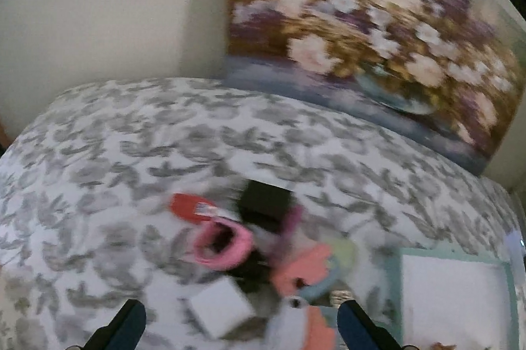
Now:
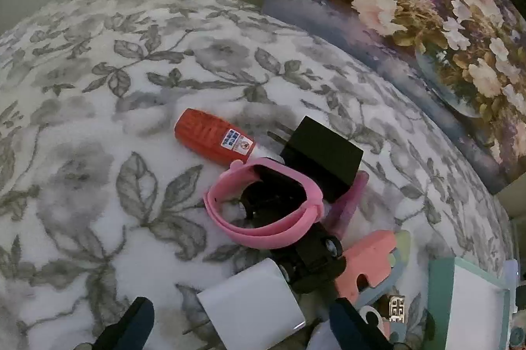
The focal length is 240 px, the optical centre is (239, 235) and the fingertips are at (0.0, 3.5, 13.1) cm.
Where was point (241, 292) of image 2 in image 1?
[209, 296]
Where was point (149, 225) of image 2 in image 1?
[162, 267]
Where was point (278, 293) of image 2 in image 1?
[230, 296]
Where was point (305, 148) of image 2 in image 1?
[247, 204]
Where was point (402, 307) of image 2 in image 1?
[347, 298]
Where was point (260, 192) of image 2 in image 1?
[224, 237]
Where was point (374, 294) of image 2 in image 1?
[316, 290]
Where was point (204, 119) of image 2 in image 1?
[185, 199]
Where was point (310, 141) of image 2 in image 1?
[250, 198]
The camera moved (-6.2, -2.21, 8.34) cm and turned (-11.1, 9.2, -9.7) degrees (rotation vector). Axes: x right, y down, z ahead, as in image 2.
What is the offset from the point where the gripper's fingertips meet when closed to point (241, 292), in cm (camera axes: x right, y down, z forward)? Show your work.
Match in image 1: (209, 296)
Lens distortion: small
With the camera's turn undone = (209, 296) rotated by (11.1, -9.2, 9.7) degrees = (164, 240)
Shift in x = 164 − 241 = -77 px
Pixels from centre = 164 − 239 = -75 px
Depth = (focal length × move right − pixels from centre × move ahead) / shift = (240 × (-6.2) − (-75) × 8.34) / (-77) = (-1488 − (-625.5)) / (-77) = -862.5 / (-77) = 11.2 cm
Right of the camera = (x − centre x) × depth / focal length = (241 − 239) × 11.2 / 240 = 0.1 cm
Down from the camera = (y − centre y) × depth / focal length = (292 − 235) × 11.2 / 240 = 2.7 cm
From the fingertips = (right, down, depth) − fingertips = (0.1, 2.7, 11.2) − (0.0, 3.5, 13.1) = (0.1, -0.8, -1.9) cm
Between the fingers? maybe
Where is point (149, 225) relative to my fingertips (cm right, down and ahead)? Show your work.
Match in image 1: (162, 267)
Lens distortion: small
With the camera's turn undone = (162, 267) rotated by (11.1, -9.2, 9.7) degrees = (116, 203)
Shift in x = 116 − 149 = -33 px
Pixels from centre = 116 − 239 = -123 px
Depth = (focal length × move right − pixels from centre × move ahead) / shift = (240 × (-6.2) − (-123) × 8.34) / (-33) = (-1488 − (-1025.82)) / (-33) = -462.18 / (-33) = 14.0 cm
Right of the camera ≈ -5.5 cm
Down from the camera ≈ -0.6 cm
From the fingertips = (right, down, depth) − fingertips = (-5.5, -0.6, 14.0) − (0.0, 3.5, 13.1) = (-5.5, -4.1, 0.9) cm
Between the fingers? no
